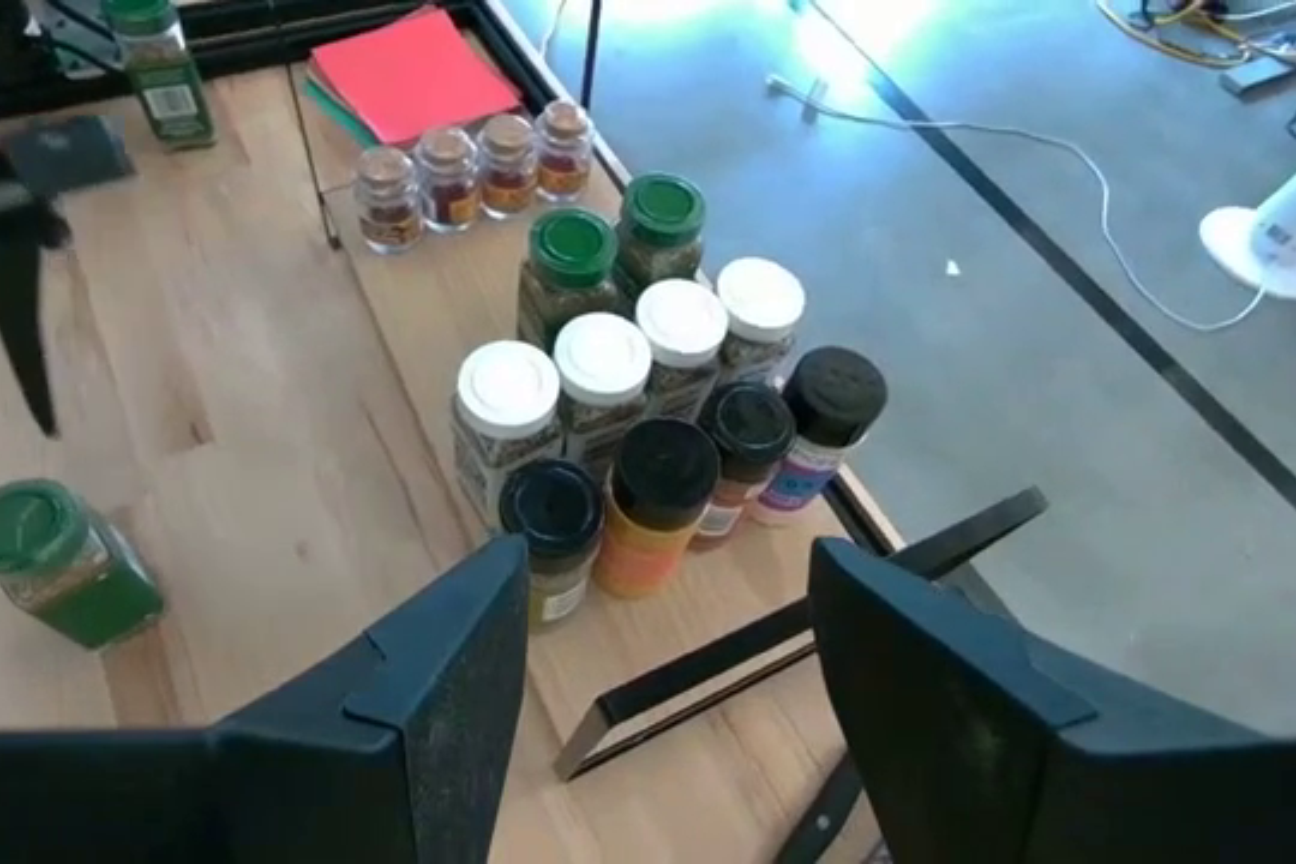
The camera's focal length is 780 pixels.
**Question:** width of the green lid seen at 572,243? Give it in centimetres. Number only.
**Answer:** 4

**Question:** Along the viewing direction, how far away is the green lid seen at 572,243? Give it in centimetres. Number only.
**Answer:** 39

**Question:** the depth at the taller green-lidded jar seen at 39,541? Give it in centimetres. Number only.
**Answer:** 32

**Question:** distance the green lid seen at 572,243 and the taller green-lidded jar seen at 39,541
Give it in centimetres. Number only.
**Answer:** 27

